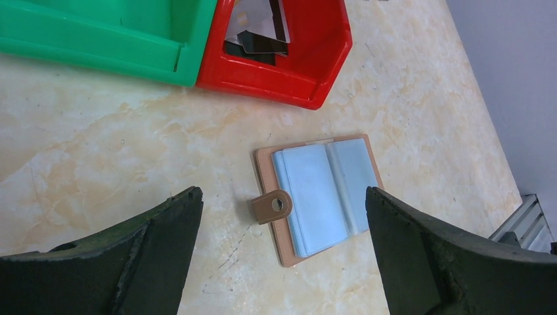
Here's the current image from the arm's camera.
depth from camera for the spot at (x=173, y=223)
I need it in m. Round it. 0.11 metres, roughly.
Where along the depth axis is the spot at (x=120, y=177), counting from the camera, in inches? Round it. Roughly 7 inches.
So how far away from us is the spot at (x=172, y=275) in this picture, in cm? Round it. Around 11 centimetres.
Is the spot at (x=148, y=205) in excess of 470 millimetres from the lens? no
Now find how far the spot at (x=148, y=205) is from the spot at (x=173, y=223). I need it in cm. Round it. Around 10 centimetres.
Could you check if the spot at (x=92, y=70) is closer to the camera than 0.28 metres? yes
